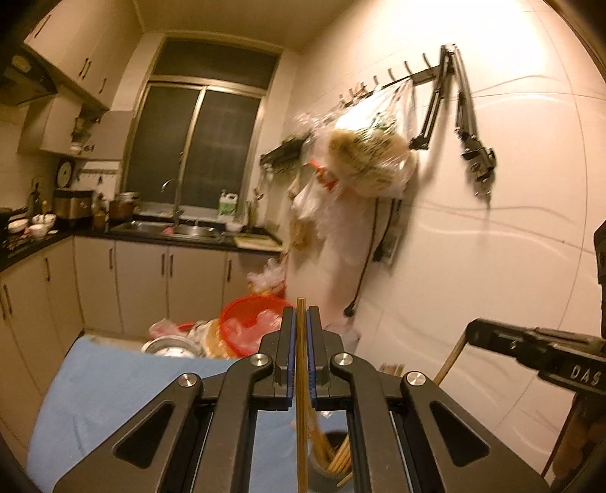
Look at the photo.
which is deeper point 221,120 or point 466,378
point 221,120
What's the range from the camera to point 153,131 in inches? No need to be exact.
around 58 inches
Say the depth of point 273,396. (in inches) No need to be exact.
around 3 inches
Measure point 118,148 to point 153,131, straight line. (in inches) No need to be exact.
around 13 inches
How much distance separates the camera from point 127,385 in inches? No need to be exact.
around 12 inches
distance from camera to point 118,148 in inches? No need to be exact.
around 51 inches
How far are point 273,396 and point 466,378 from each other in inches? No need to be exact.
around 19 inches
